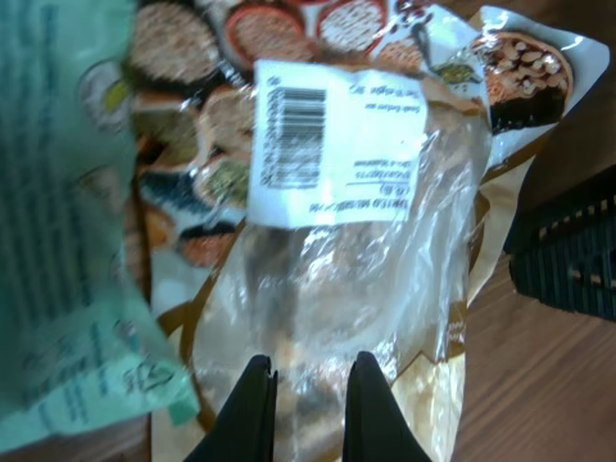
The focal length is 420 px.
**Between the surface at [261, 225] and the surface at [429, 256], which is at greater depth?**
surface at [429, 256]

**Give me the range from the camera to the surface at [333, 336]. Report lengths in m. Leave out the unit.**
0.130

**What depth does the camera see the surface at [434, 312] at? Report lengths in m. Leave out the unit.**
0.152

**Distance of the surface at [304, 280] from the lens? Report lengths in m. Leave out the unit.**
0.116

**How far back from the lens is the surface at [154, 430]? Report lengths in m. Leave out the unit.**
0.134

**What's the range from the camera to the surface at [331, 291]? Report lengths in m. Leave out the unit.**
0.123

